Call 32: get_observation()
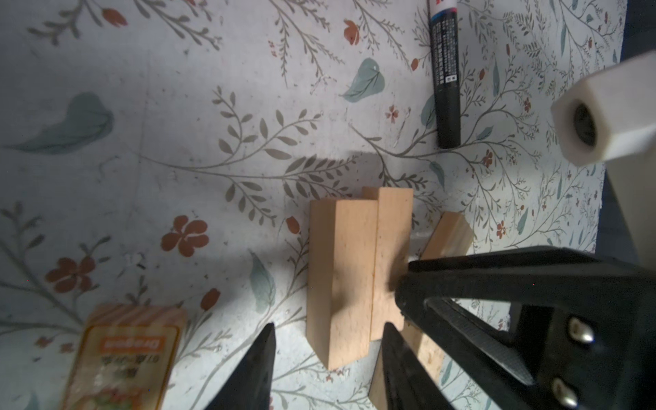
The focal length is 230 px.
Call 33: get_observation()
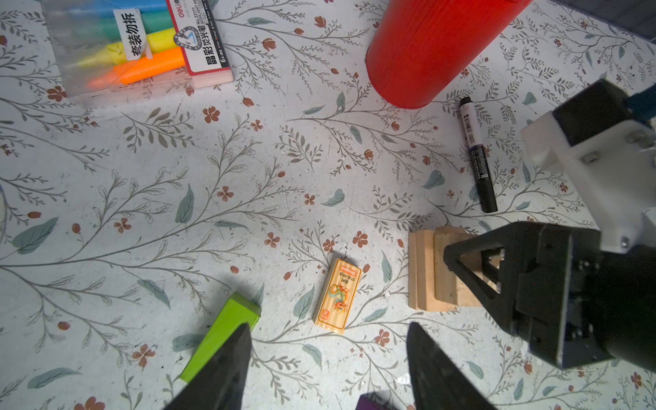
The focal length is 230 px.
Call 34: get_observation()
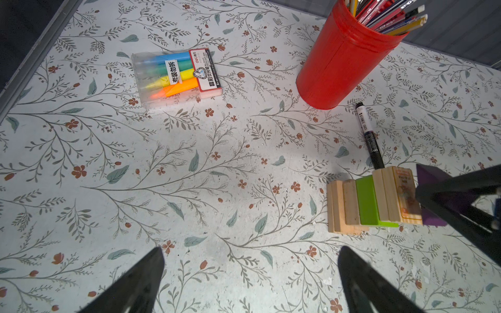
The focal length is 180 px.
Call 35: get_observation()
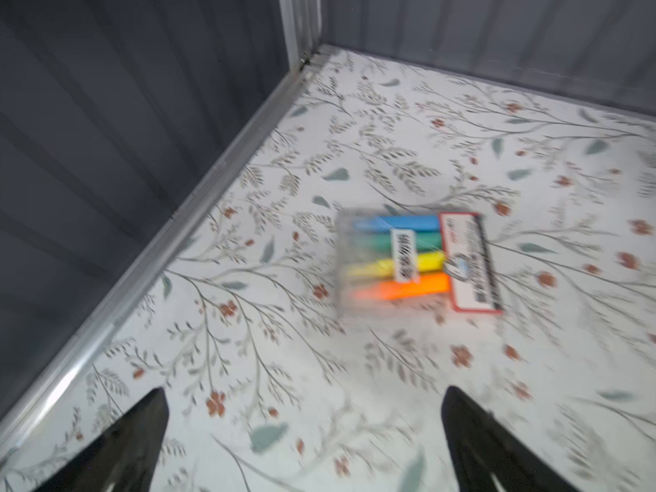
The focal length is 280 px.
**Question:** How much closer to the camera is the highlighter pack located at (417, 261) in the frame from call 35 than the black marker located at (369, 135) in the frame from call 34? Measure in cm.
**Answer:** 10.2 centimetres.

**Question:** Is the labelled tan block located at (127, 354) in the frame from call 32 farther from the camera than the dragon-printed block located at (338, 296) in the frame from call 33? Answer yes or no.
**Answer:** No.

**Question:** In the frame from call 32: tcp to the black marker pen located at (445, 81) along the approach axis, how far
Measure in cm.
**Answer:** 11.3 centimetres.

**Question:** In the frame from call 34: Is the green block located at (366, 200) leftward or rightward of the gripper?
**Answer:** Right.

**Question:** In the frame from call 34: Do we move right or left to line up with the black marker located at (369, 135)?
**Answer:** Right.

